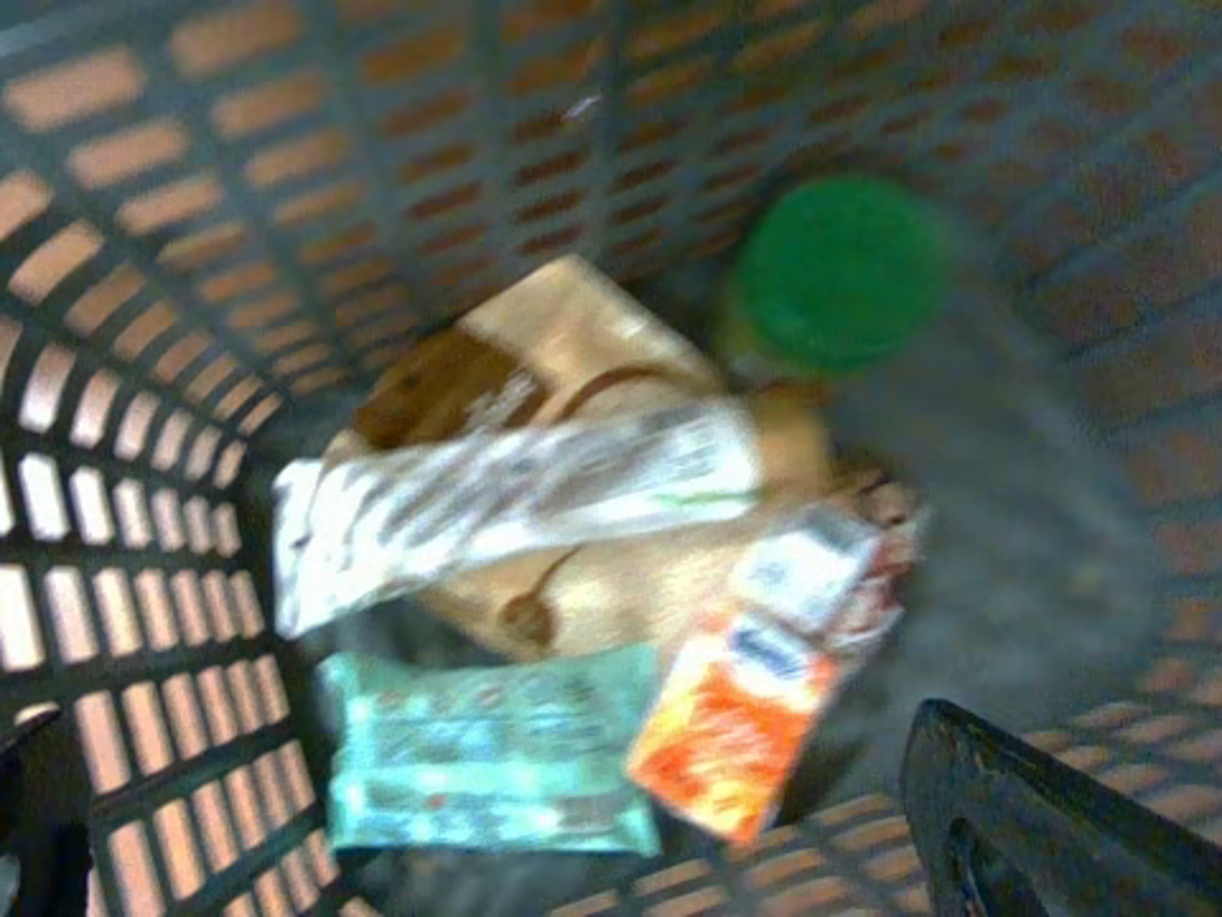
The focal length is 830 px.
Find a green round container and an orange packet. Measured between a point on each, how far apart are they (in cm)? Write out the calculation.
Green round container: at (836, 284), depth ≈ 30.0 cm
Orange packet: at (749, 683), depth ≈ 31.6 cm
Difference in the image plane ≈ 15.2 cm
Depth difference = 31.6 − 30.0 = 1.6 cm
Distance = √(difference in the image plane² + depth difference²) = √(15.2² + 1.6²) = 15.3 cm
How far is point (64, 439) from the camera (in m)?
0.249
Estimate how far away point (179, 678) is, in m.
0.272
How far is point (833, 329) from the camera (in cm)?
30.0
